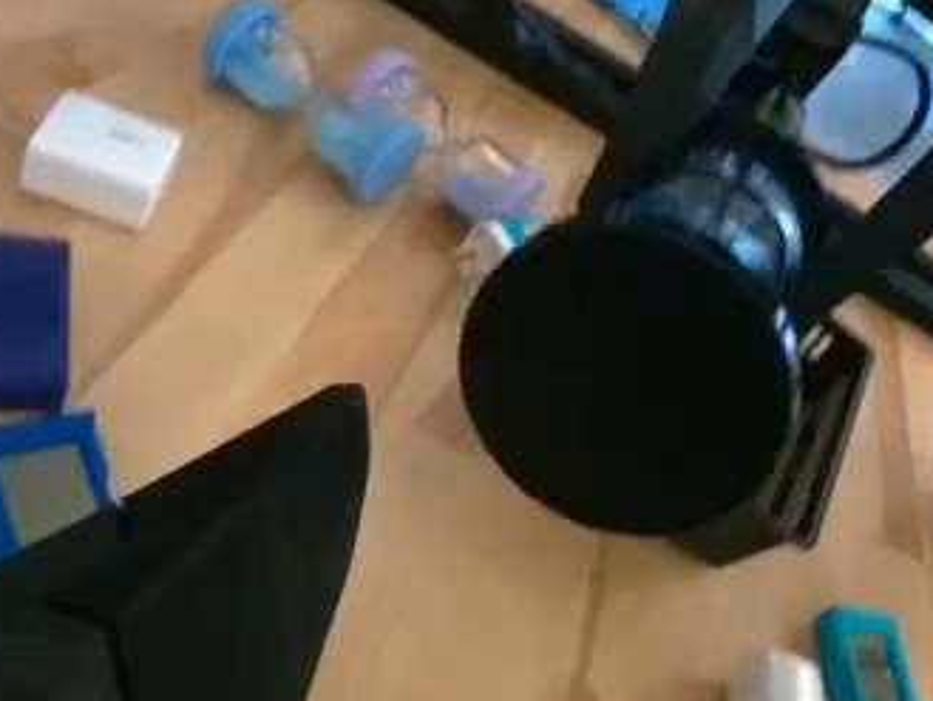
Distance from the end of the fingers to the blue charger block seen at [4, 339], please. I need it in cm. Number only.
25.1
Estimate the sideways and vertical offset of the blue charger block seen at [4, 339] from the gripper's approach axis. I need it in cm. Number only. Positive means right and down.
[-18.8, 6.1]
